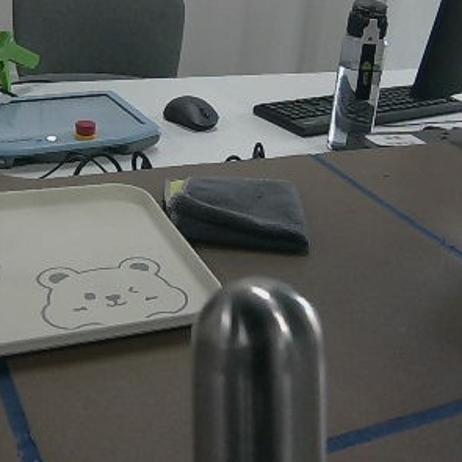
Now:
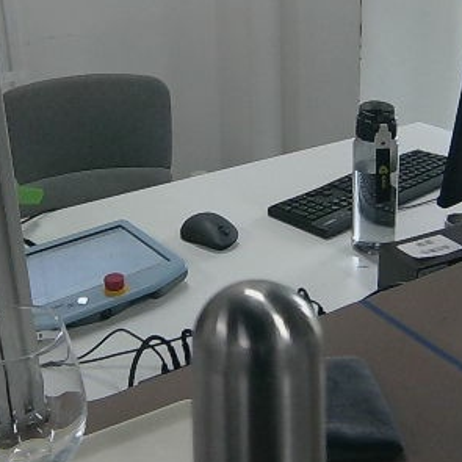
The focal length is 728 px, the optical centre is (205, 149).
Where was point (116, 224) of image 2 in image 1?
[101, 93]
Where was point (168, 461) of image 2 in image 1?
[83, 222]
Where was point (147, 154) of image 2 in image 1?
[155, 64]
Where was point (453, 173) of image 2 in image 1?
[427, 61]
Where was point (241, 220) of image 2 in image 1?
[226, 112]
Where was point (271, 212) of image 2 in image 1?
[256, 110]
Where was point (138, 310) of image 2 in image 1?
[104, 158]
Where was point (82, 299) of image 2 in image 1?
[51, 137]
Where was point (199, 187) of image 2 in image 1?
[193, 84]
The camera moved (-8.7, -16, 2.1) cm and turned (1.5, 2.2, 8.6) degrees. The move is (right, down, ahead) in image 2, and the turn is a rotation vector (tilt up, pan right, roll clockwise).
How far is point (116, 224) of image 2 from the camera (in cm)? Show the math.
Same point in image 1: (101, 93)
Lens distortion: small
With the camera's turn undone = (101, 93) rotated by (-1.5, -2.2, -8.6) degrees = (67, 130)
Parallax in y = 130 - 224 = -94 px
Pixels from centre = 130 - 149 = -19 px
Depth = (focal length · move down - pixels from centre · move ahead) / parallax = (728 · (-16) - (-19) · 2.1) / (-94) = (-11648 - (-39.9)) / (-94) = -11608.1 / (-94) = 123.5 cm
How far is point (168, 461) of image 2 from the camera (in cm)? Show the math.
Same point in image 1: (83, 222)
Lens distortion: small
With the camera's turn undone = (83, 222) rotated by (-1.5, -2.2, -8.6) degrees = (68, 262)
Parallax in y = 262 - 461 = -199 px
Pixels from centre = 262 - 149 = 113 px
Depth = (focal length · move down - pixels from centre · move ahead) / parallax = (728 · (-16) - 113 · 2.1) / (-199) = (-11648 - 237.3) / (-199) = -11885.3 / (-199) = 59.7 cm
